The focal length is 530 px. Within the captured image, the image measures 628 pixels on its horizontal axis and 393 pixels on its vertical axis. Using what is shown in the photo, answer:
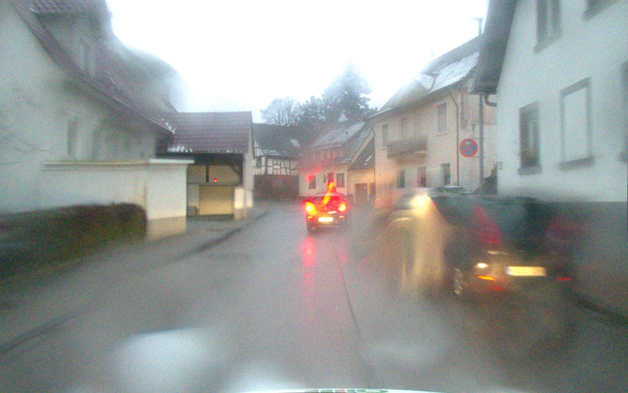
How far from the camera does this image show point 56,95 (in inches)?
629

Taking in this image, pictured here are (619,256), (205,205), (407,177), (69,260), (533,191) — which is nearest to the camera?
(619,256)

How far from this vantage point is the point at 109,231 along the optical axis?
1222 centimetres

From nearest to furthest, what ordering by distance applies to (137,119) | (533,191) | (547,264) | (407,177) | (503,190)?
(547,264) < (533,191) < (503,190) < (137,119) < (407,177)

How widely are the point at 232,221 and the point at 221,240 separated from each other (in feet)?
33.4

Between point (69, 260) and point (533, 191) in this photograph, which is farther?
point (533, 191)

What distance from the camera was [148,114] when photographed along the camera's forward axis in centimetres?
2507

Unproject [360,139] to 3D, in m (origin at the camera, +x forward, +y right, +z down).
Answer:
(54.49, 4.25, -5.33)

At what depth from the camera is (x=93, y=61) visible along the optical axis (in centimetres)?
1907

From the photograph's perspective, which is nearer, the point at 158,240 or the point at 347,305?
the point at 347,305

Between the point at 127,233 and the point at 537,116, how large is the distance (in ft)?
35.3

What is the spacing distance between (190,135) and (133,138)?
536 centimetres

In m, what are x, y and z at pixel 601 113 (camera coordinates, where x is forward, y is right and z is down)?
(10.08, 5.39, -1.45)

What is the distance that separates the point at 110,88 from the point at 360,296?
16065mm

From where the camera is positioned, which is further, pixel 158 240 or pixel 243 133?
pixel 243 133

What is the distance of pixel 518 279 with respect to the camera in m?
7.27

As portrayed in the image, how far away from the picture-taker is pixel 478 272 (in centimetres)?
736

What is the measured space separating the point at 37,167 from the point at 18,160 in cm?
56

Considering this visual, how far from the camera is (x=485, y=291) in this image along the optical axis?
735 cm

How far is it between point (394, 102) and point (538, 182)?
82.7ft

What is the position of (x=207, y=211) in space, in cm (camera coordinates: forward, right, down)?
(3233, -686, 105)

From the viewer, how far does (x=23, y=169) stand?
15.7 m

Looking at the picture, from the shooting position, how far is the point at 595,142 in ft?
33.8
